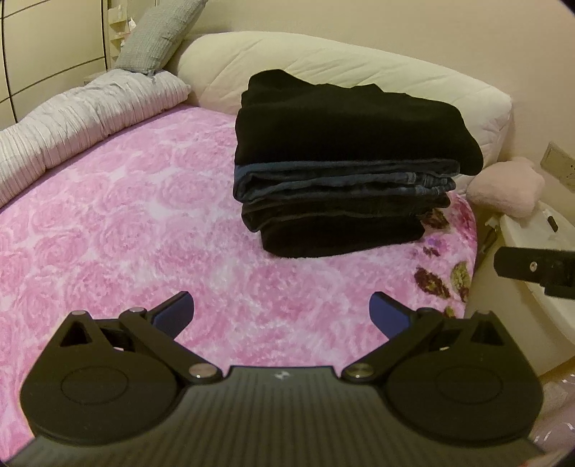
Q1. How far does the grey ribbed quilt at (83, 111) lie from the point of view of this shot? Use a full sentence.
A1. The grey ribbed quilt at (83, 111) has a depth from the camera of 59.3 centimetres.

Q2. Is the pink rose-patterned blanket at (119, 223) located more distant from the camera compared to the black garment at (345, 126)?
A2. Yes.

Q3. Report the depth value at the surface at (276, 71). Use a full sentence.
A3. The surface at (276, 71) is at a depth of 42.9 centimetres.

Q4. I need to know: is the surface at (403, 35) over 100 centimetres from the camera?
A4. No.

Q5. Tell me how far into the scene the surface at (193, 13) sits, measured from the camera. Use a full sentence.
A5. From where the picture was taken, the surface at (193, 13) is about 72.9 centimetres away.

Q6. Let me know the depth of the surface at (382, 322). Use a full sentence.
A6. In camera coordinates, the surface at (382, 322) has a depth of 11.9 centimetres.

